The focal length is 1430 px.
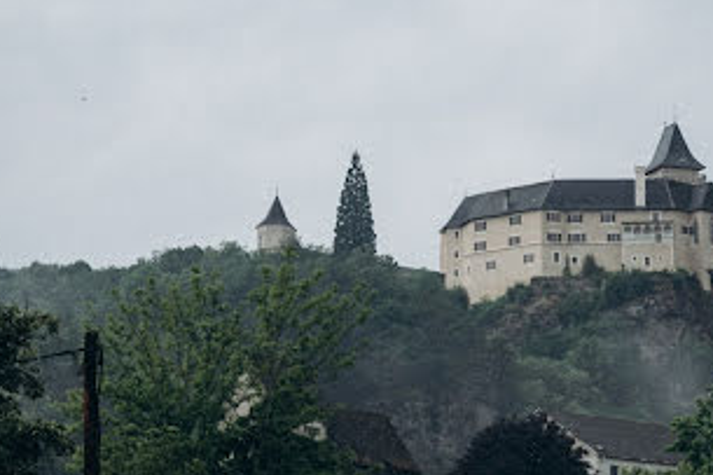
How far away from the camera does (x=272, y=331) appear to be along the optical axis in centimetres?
4300

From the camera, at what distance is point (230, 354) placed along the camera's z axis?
4214 cm

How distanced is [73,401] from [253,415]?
502 centimetres

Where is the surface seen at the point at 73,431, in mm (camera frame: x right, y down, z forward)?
(-5958, 4085, 31069)

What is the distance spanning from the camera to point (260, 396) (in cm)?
4269

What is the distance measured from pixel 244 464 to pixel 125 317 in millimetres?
6619

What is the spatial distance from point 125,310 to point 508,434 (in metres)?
42.2

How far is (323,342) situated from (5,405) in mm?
14417

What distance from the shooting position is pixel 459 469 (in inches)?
3150

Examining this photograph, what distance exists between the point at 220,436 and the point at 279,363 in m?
3.02

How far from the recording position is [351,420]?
72994 mm

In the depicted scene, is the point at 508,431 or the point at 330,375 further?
the point at 508,431

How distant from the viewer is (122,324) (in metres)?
44.4

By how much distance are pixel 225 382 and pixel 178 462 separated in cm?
365

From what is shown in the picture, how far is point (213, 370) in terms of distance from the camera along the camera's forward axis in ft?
138

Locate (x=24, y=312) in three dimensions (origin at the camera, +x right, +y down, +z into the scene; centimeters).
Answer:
(-698, 156, 3090)

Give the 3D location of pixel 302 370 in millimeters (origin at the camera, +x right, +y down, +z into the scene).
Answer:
(-1544, 3868, 42177)

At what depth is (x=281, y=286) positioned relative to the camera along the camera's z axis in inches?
1686

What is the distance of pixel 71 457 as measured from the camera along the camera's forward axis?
119 ft
